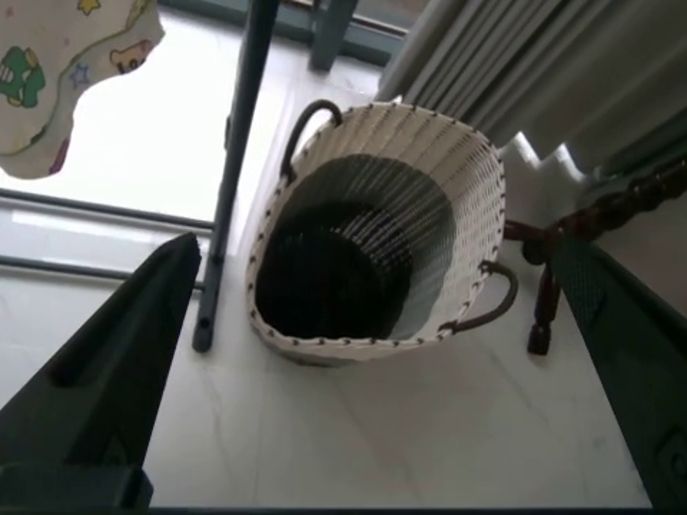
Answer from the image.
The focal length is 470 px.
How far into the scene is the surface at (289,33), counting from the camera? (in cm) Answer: 116.9 centimetres from the camera.
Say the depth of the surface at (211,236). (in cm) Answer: It's about 90.0 centimetres away.
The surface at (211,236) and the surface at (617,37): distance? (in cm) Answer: Roughly 92.0 centimetres in a straight line.
